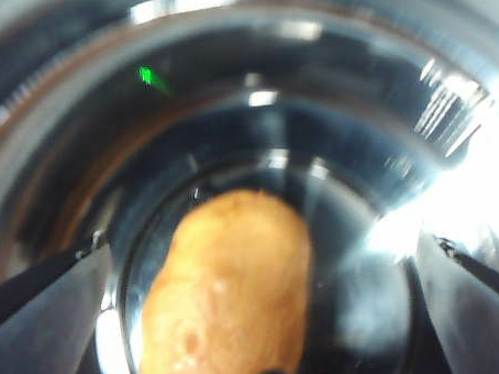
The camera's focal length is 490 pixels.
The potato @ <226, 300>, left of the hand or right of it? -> left
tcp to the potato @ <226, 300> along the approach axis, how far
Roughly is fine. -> 16 mm
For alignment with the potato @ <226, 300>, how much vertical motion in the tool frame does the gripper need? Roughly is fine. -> down 30 mm
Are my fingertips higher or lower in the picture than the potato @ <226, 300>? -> higher
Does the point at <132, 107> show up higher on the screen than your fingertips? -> yes
